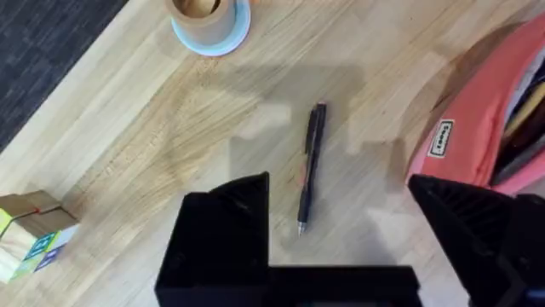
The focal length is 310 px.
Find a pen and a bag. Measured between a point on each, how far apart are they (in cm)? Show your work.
Pen: pixel (311, 169), depth ≈ 33.0 cm
Bag: pixel (477, 137), depth ≈ 25.7 cm
Difference across the image ≈ 13.1 cm
Depth difference = 33.0 − 25.7 = 7.3 cm
Total distance = √(difference across the image² + depth difference²) = √(13.1² + 7.3²) = 15.0 cm
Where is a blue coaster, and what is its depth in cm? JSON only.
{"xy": [223, 46], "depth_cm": 31.8}
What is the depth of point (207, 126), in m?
0.339
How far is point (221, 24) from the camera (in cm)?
28.0
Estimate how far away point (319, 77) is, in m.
0.328
